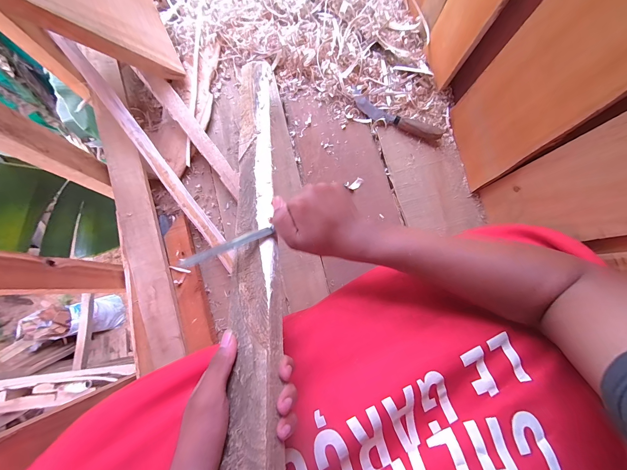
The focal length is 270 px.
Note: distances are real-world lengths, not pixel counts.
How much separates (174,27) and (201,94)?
0.173 meters

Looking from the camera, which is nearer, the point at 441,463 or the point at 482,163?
the point at 441,463

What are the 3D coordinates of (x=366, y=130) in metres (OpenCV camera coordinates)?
(0.114, -0.222, 0.583)

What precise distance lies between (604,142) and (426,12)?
0.447 meters

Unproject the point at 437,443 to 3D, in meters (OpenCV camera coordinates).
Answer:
(0.123, 0.207, 0.272)

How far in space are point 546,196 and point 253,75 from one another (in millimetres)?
529

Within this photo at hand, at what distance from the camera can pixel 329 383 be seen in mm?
318

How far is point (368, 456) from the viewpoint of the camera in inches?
11.68

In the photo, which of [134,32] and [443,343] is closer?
[443,343]

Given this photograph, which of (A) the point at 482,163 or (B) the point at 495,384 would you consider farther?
(A) the point at 482,163

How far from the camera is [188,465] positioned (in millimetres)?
216

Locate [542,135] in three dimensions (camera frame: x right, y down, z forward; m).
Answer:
(0.322, -0.141, 0.385)

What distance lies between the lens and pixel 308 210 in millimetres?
316

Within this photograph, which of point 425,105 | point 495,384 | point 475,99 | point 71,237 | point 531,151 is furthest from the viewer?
point 71,237

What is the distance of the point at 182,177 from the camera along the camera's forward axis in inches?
22.11

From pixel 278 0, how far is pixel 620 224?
28.24 inches

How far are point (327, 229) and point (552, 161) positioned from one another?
338 mm

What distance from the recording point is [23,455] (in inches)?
11.72

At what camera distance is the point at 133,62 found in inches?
19.39

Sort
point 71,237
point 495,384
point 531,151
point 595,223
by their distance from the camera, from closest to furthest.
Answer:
point 495,384 < point 595,223 < point 531,151 < point 71,237

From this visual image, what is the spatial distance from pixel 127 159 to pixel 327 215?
16.93 inches

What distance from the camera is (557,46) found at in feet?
1.136

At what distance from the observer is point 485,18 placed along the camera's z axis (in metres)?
0.431
